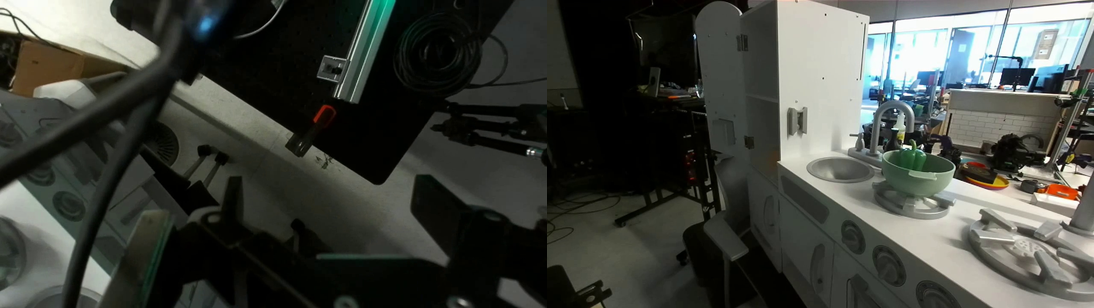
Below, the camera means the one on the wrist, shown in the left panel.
* **the black table @ column 278, row 77 depth estimate:** 0.56 m
* **depth to the metal rail @ column 363, row 55:** 0.51 m
* **nearer to lens (the point at column 357, row 184 / the point at column 437, row 19):** the point at column 437, row 19
